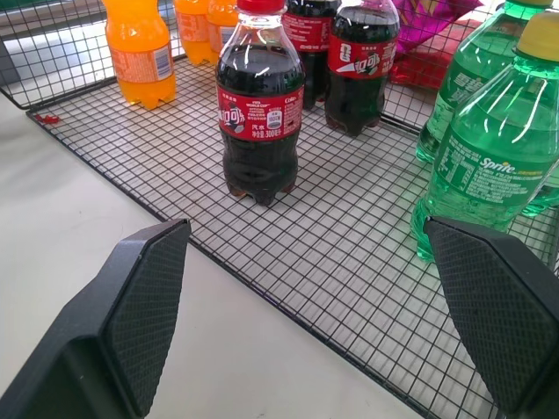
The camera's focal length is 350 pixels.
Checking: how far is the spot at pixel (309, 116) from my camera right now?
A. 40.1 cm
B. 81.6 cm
A

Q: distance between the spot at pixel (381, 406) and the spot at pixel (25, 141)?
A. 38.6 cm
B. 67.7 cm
A

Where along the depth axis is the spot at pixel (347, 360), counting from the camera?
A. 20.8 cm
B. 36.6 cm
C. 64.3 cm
A

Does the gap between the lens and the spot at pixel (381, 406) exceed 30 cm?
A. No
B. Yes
A

